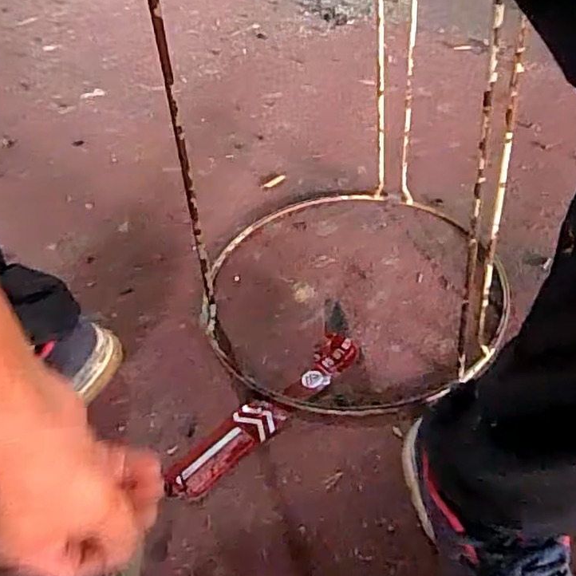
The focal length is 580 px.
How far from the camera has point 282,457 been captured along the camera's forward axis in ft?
1.803

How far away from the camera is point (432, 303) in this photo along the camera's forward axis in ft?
2.200

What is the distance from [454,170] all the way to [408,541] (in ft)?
2.632

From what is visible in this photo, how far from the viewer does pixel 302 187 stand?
0.859 metres

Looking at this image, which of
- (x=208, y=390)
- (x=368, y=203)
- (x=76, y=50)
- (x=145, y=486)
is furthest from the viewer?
(x=76, y=50)

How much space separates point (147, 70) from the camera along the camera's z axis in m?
1.159

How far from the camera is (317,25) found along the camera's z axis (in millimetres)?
1286

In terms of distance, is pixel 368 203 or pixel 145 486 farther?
pixel 368 203

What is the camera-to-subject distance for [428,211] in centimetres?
77.9

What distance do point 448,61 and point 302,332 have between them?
2.566 feet

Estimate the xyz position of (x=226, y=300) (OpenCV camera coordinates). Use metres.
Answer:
(-0.064, 0.012, 0.700)

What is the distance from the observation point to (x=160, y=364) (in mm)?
652

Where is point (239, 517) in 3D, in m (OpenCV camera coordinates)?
(-0.035, 0.194, 0.515)

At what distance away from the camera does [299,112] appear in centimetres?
100.2

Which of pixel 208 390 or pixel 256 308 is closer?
pixel 208 390

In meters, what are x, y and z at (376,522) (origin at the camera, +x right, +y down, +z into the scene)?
(0.081, 0.199, 0.500)

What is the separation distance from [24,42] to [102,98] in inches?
13.56

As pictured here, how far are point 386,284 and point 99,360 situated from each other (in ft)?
1.075

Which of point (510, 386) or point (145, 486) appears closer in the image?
point (510, 386)

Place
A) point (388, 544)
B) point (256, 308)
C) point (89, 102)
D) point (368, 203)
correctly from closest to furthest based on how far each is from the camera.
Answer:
point (388, 544) → point (256, 308) → point (368, 203) → point (89, 102)

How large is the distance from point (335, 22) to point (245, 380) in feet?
3.242

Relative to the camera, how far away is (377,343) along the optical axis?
63.6cm

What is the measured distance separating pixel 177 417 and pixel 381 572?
0.240 metres
